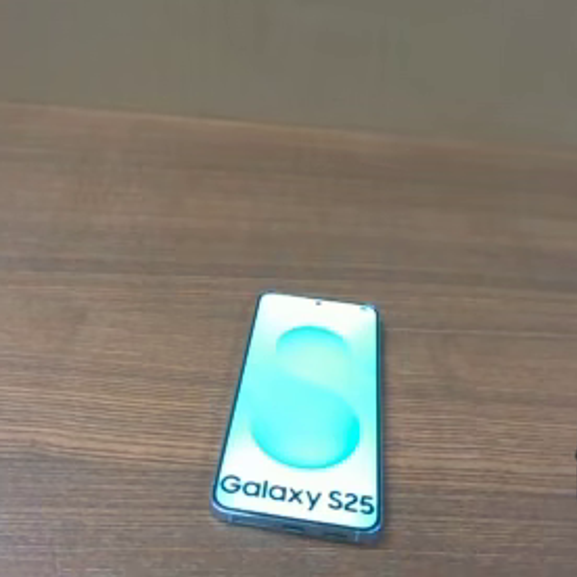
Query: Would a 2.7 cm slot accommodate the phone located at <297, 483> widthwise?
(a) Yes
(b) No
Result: b
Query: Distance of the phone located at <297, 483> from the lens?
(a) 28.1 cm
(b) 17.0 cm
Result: a
